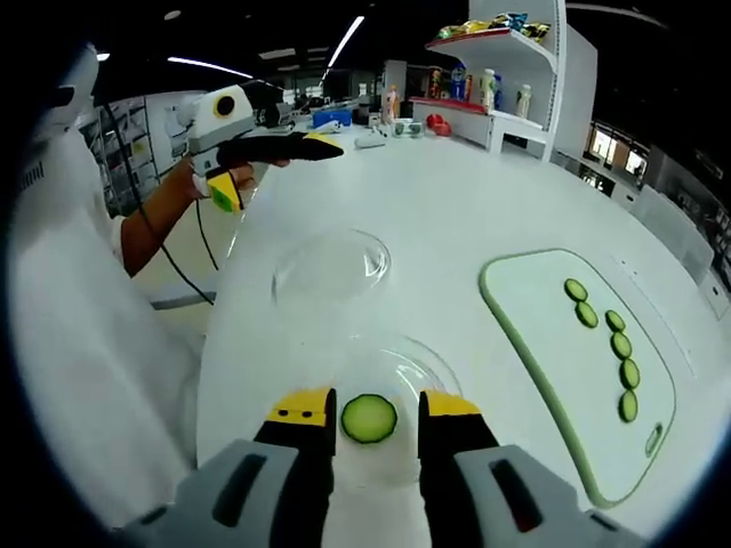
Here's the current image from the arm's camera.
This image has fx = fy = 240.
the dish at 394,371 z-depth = 15.4 cm
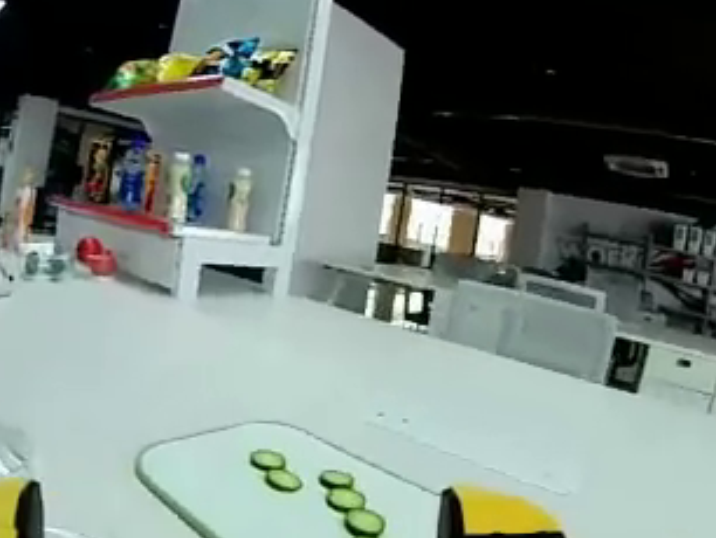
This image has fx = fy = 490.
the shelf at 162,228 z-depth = 107.2 cm
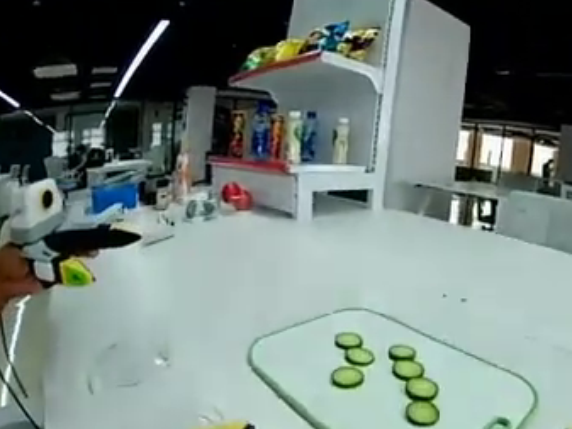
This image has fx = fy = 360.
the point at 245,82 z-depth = 157.1 cm
